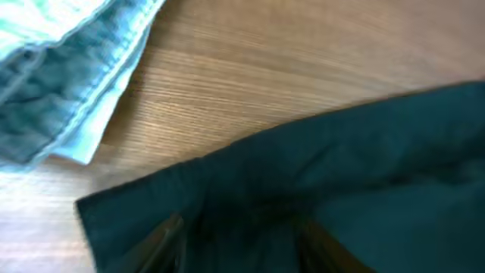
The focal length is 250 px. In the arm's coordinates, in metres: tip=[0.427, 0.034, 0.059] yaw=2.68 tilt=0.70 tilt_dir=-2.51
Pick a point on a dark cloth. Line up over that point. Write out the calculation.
Dark cloth: pixel (341, 174)
Spot straight below the gripper: (203, 204)
Offset right in the image ≈ 0.112 m
Offset up in the image ≈ 0.020 m
Image right, in the arm's axes = (cos(yaw), sin(yaw)) = (cos(2.68), sin(2.68)) = (-0.895, 0.445)
Image up, in the arm's axes = (-sin(yaw), cos(yaw)) = (-0.445, -0.895)
Move = offset right × image right + offset up × image up = 0.112 × (-0.895, 0.445) + 0.020 × (-0.445, -0.895) = (-0.109, 0.032) m
New position = tip + move = (0.427, 0.034) + (-0.109, 0.032) = (0.318, 0.066) m
Length of the move = √((-0.109)² + 0.032²) = 0.114 m
Lined up already (within 0.02 m)? 0.114 ≥ 0.02, so no
